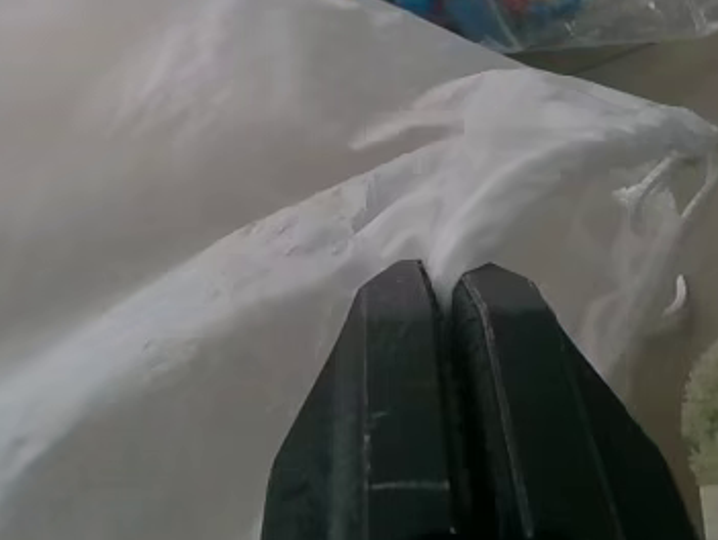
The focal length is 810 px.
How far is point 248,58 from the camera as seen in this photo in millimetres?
157

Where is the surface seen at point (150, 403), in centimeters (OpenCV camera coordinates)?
(-2.7, 1.7, 10.3)

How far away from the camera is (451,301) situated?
8.9 centimetres

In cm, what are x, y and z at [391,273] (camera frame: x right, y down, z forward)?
(0.4, 0.0, 8.9)

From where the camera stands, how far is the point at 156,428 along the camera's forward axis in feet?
0.335

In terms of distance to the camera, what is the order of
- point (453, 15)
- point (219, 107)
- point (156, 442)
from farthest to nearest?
point (453, 15), point (219, 107), point (156, 442)

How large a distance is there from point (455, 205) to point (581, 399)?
0.042m

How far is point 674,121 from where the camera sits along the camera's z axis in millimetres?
127

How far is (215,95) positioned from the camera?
0.497ft

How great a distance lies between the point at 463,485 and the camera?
0.212 feet

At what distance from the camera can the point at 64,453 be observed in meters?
0.097

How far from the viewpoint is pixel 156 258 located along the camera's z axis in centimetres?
13.3

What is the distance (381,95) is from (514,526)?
0.353 feet

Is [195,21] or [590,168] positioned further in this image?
[195,21]

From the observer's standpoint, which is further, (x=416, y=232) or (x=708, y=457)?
(x=708, y=457)

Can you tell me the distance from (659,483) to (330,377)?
1.16 inches

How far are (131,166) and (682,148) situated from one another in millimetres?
93

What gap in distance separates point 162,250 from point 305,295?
34mm

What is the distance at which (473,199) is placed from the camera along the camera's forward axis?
4.02 inches

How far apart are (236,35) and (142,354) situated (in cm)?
7.9

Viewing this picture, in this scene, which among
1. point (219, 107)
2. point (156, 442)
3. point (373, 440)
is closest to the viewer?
point (373, 440)

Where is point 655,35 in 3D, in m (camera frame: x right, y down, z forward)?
(0.108, -0.085, 0.287)

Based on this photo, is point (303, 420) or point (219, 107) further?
point (219, 107)
